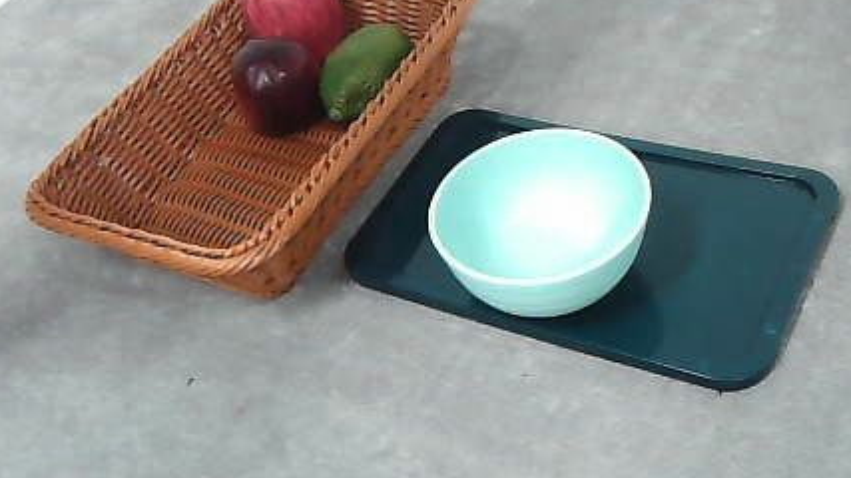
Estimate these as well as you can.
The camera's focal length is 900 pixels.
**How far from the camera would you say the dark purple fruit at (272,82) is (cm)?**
59.2cm

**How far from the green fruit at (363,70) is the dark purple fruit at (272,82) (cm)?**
6.2cm

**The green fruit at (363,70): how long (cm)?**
7.5cm

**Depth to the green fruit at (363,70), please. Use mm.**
585mm

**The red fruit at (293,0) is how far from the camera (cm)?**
62.1cm

